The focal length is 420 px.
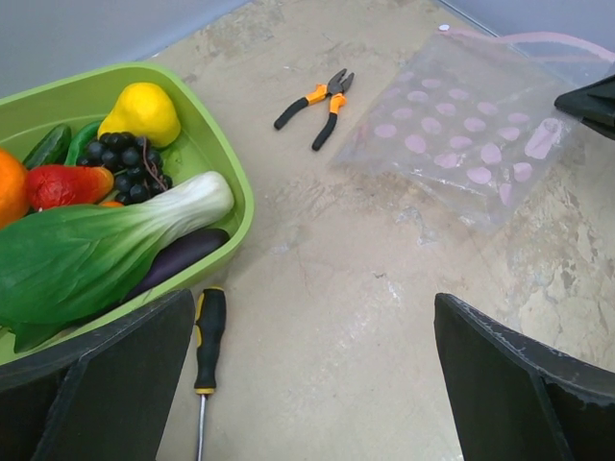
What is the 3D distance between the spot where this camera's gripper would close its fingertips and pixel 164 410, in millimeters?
58

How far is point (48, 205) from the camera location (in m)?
0.401

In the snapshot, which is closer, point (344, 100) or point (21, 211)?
point (21, 211)

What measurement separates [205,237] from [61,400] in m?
0.352

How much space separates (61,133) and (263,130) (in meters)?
0.230

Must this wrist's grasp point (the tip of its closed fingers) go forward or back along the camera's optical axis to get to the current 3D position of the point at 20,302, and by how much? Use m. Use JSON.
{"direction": "forward", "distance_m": 0.153}

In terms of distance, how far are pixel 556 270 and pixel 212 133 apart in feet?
1.387

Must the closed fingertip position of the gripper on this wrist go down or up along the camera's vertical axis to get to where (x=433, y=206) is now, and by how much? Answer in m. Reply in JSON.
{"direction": "up", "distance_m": 0.055}

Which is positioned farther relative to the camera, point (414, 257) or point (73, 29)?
point (73, 29)

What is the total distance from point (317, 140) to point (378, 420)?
0.331 meters

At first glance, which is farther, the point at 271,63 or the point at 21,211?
the point at 271,63

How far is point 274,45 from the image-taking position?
619 mm

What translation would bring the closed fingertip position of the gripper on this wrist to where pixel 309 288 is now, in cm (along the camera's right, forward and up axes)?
(0.1, 30.5, -3.8)

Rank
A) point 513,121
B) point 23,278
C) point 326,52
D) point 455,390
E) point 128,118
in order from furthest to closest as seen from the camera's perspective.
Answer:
1. point 326,52
2. point 513,121
3. point 128,118
4. point 23,278
5. point 455,390

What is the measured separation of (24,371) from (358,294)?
0.390 m

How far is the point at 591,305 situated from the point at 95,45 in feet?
2.272

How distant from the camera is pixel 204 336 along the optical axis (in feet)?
1.325

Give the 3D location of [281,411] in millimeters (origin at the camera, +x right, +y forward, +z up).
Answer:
(-25, 398, -174)

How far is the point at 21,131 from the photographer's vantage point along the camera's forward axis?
0.478m

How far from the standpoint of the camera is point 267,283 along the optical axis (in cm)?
45.5

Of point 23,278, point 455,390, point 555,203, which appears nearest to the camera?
point 455,390

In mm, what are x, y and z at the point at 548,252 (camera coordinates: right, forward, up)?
(289, 479, -26)

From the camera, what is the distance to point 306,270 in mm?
462

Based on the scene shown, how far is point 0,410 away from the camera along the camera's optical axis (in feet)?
0.210

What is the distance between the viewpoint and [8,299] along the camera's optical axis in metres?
0.297

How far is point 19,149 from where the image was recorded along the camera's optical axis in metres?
0.481

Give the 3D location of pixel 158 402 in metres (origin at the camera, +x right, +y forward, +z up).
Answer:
(-0.042, 0.120, -0.049)
